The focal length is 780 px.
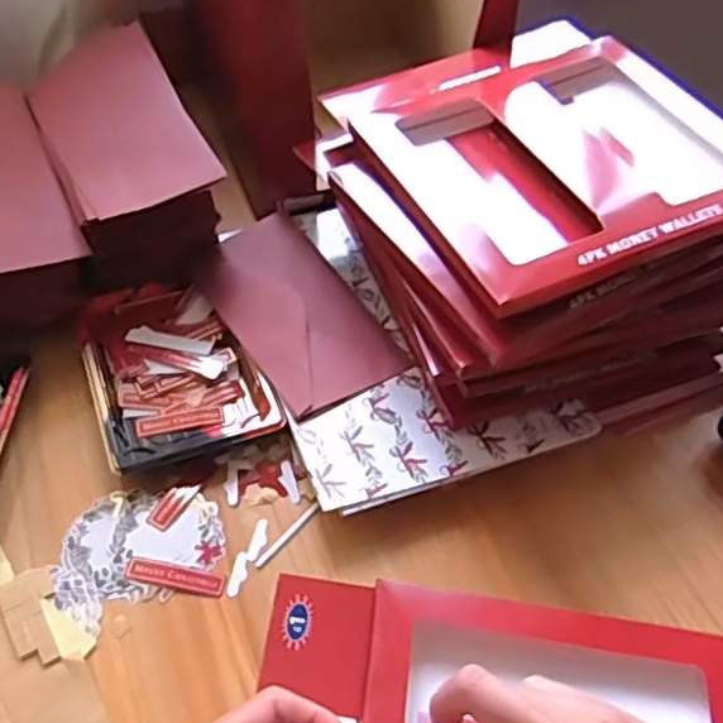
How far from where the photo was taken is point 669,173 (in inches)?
20.24

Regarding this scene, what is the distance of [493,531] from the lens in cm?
46.7

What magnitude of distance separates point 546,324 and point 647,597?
167mm

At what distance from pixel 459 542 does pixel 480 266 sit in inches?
6.37

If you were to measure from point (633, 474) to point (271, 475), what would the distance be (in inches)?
9.17

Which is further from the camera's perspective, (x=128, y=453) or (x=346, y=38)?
(x=346, y=38)

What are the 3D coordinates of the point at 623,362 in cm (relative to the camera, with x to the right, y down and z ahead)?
(16.4, 0.5, 50.4)

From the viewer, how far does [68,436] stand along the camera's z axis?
50.8 centimetres

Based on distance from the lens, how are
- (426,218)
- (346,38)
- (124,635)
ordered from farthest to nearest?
(346,38) → (426,218) → (124,635)

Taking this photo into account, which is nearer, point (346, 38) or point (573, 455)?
point (573, 455)

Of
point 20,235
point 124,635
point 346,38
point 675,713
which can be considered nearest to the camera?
point 675,713

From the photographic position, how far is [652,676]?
0.370 meters

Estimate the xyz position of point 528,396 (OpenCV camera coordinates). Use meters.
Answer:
(0.105, 0.026, 0.499)

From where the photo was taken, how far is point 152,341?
0.546m

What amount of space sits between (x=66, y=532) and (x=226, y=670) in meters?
0.137

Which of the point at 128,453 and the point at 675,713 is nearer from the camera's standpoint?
the point at 675,713

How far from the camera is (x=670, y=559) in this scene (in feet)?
1.488

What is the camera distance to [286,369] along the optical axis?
51.3 cm

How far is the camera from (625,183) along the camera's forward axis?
0.533 meters

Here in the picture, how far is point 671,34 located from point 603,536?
127.7 centimetres

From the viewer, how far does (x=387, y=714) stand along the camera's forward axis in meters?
0.339

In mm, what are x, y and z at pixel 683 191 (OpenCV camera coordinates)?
(194, -98, 507)

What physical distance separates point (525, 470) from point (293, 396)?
156 millimetres
